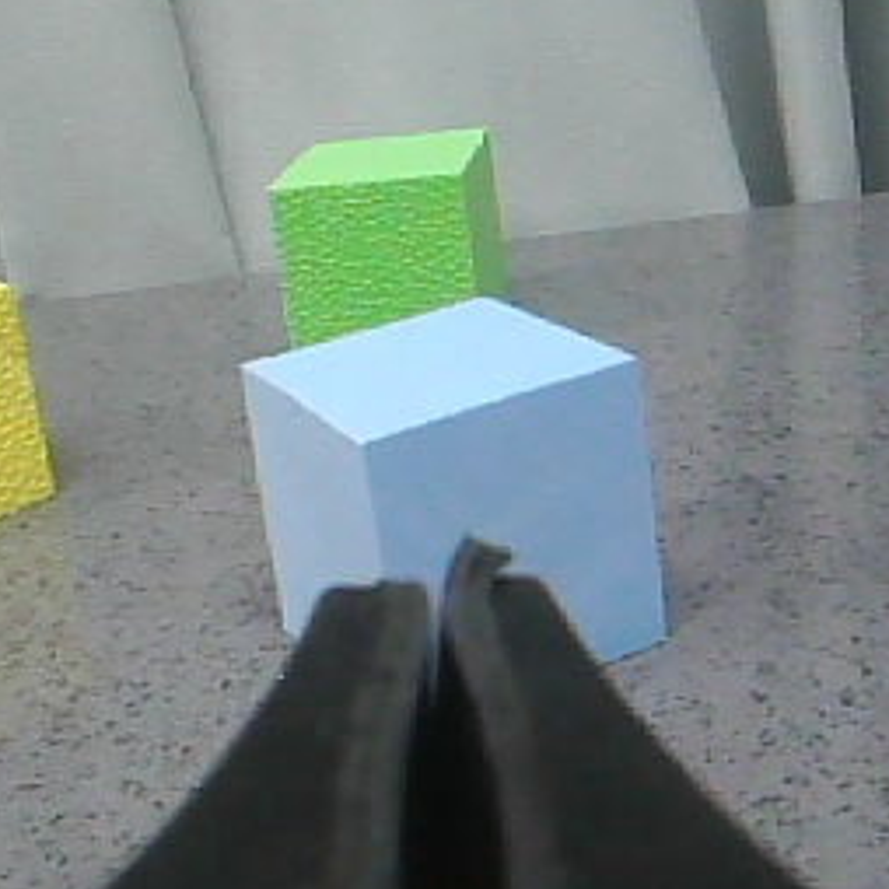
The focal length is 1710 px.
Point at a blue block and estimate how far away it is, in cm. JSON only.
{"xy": [477, 421], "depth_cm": 31.3}
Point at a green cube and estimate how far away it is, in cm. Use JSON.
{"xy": [383, 222], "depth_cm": 51.1}
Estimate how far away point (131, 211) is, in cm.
65.2
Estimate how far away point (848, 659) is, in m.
0.328
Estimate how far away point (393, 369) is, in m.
0.339
